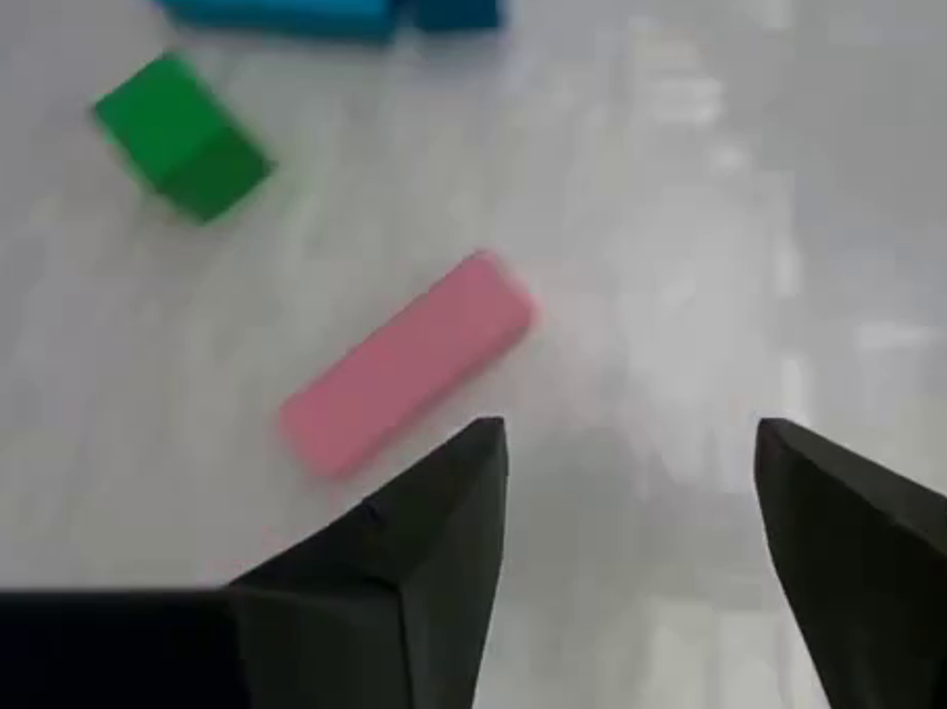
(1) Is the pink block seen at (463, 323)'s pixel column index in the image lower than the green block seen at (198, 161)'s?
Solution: no
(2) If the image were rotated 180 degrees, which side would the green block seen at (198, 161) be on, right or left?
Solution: right
